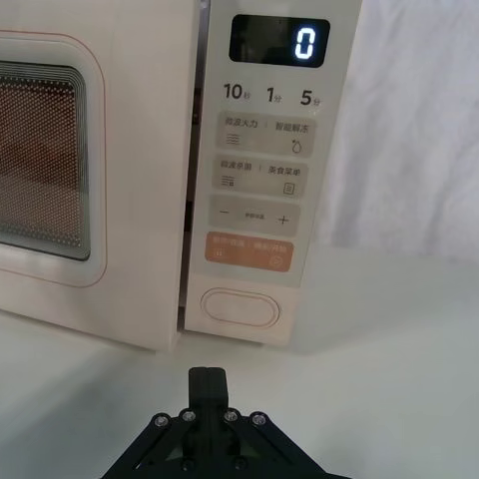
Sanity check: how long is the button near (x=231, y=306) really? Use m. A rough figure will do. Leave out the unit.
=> 0.06
